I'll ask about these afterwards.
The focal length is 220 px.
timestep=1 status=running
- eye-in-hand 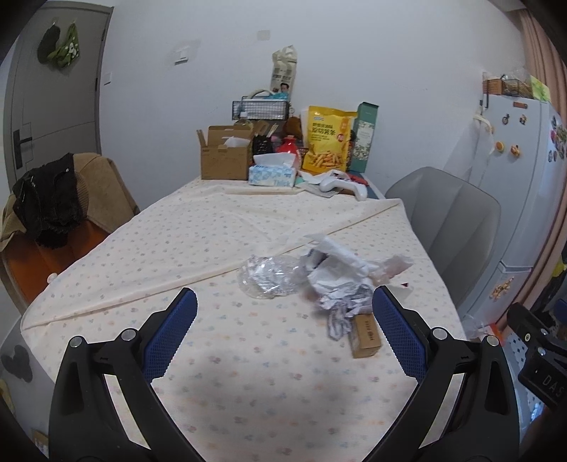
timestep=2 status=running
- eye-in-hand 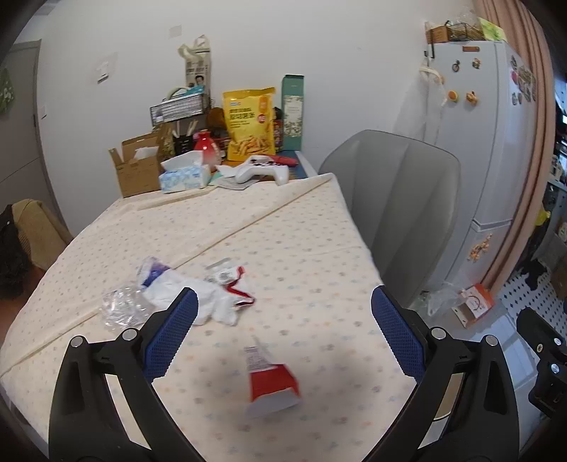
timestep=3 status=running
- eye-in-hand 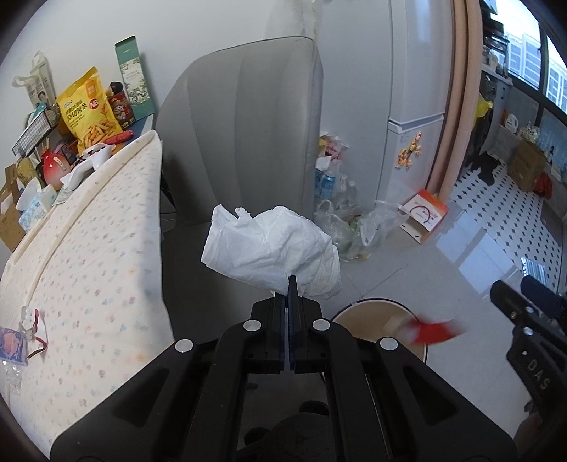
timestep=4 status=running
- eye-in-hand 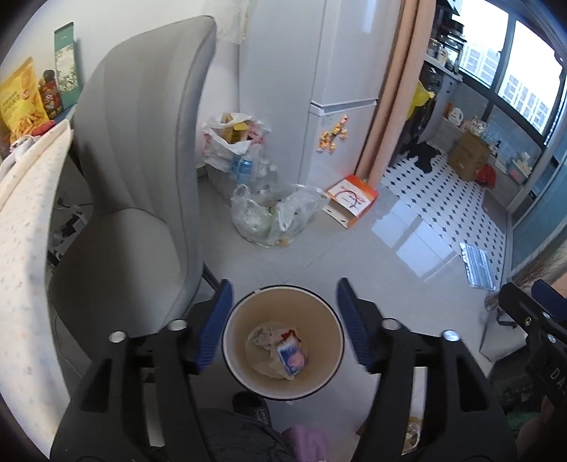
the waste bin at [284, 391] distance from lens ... 37 cm
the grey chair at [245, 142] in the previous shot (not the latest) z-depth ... 42 cm
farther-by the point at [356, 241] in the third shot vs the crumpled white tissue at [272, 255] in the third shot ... 76 cm
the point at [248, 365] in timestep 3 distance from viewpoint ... 7 cm
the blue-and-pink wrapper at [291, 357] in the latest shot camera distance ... 53 cm
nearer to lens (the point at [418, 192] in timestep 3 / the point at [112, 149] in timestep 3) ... the point at [112, 149] in timestep 3
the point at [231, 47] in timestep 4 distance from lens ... 74 cm
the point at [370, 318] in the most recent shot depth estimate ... 8 cm
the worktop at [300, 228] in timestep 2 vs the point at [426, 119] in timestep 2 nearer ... the worktop at [300, 228] in timestep 2
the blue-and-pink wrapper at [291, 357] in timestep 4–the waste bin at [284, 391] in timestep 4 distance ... 17 cm
